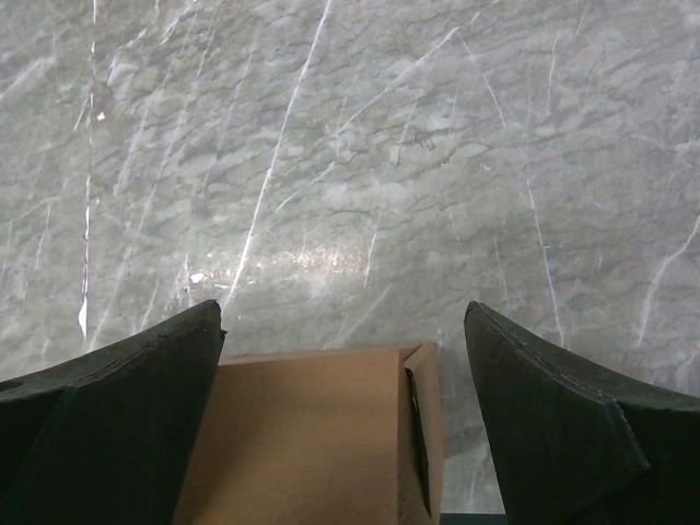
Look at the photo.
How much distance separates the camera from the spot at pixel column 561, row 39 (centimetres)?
23.5
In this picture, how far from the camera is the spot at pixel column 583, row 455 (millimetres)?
71
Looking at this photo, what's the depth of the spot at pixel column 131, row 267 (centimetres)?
27.7
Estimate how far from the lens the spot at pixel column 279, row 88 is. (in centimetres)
27.1
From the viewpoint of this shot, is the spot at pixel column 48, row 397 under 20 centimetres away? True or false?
True.
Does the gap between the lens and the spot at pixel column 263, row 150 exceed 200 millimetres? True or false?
True.
